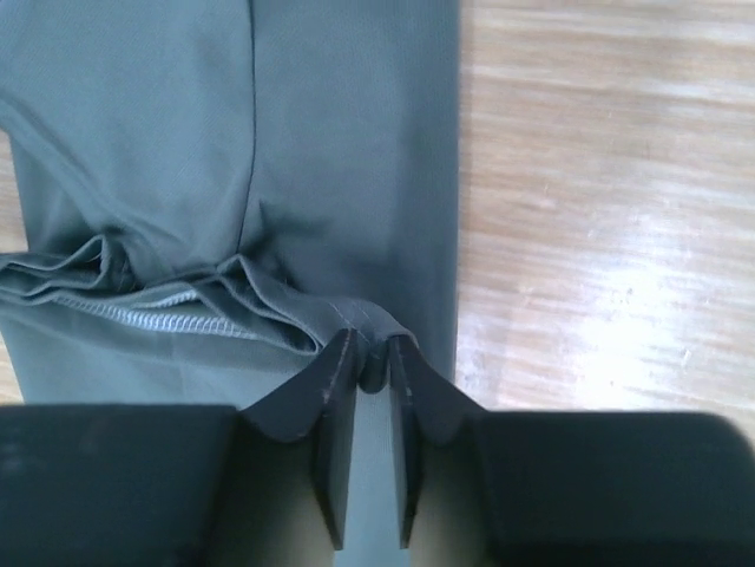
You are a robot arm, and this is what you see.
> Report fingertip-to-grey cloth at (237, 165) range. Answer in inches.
3.6 inches
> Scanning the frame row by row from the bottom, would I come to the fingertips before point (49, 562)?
no
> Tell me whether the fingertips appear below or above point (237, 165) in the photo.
below
